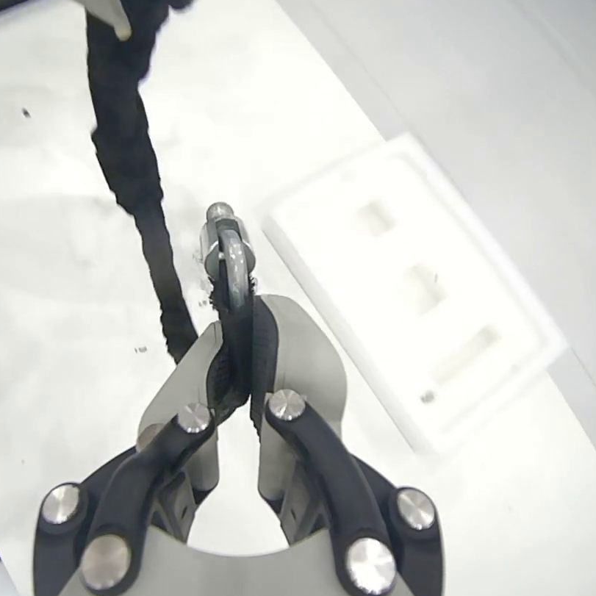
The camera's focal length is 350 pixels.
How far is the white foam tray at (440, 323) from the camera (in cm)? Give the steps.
Actual span ≈ 31.7 cm
Edge pixels: (331, 170), (500, 409)
Span in the image = sqrt((500 - 331)^2 + (409 - 170)^2) = 293 px
Distance = focal length * actual span / span in the image = 350 * 31.7 / 293 = 37.9 cm
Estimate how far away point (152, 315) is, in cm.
38.2
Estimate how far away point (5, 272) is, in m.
0.38
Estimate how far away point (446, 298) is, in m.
0.38
